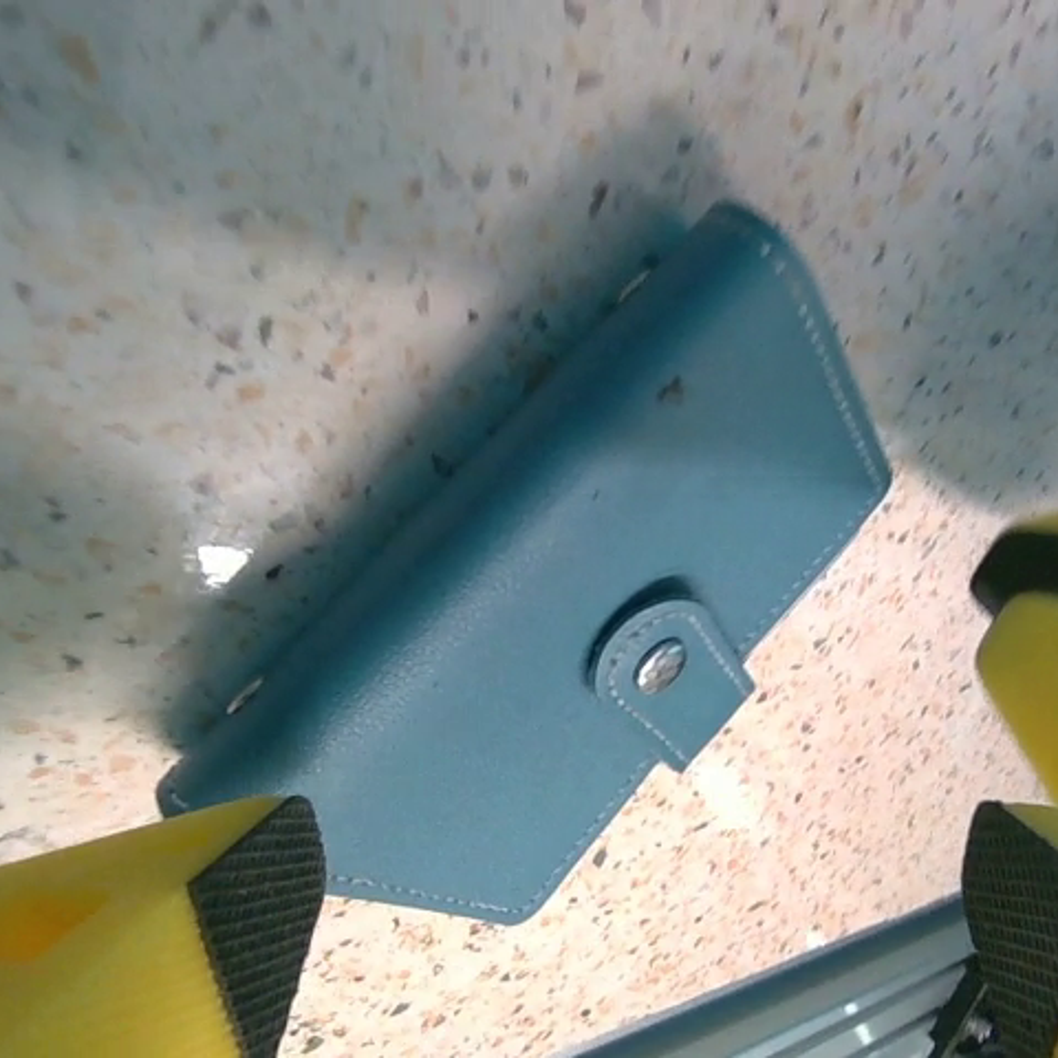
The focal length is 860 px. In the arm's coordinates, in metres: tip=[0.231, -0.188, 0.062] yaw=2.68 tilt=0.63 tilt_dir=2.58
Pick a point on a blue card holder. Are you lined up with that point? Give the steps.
Blue card holder: pixel (545, 644)
Spot straight below the gripper: (498, 677)
Error right in the picture ≈ 0.007 m
Error up in the picture ≈ 0.002 m
Picture right, in the arm's axes = (cos(yaw), sin(yaw)) = (cos(2.68), sin(2.68)) = (-0.895, 0.445)
Picture up, in the arm's axes = (-sin(yaw), cos(yaw)) = (-0.445, -0.895)
Move = error right × picture right + error up × picture up = 0.007 × (-0.895, 0.445) + 0.002 × (-0.445, -0.895) = (-0.007, 0.001) m
Goal = tip + move = (0.231, -0.188) + (-0.007, 0.001) = (0.224, -0.187) m
Length of the move = √((-0.007)² + 0.001²) = 0.007 m
Lined up (within 0.02 m)? 0.007 < 0.02, so yes
